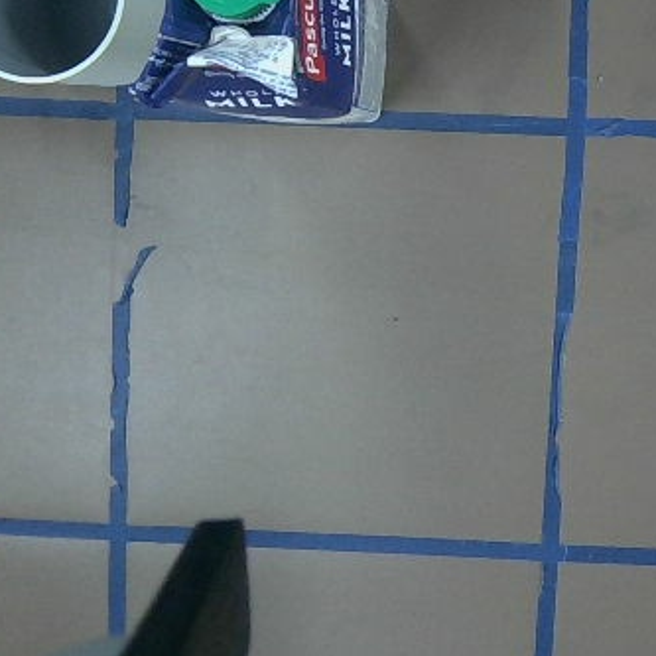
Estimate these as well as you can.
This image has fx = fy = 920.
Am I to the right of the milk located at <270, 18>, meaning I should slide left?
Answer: Yes.
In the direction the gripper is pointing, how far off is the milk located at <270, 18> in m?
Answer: Roughly 0.160m.
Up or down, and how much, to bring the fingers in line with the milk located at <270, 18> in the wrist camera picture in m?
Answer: Up: 0.103m.
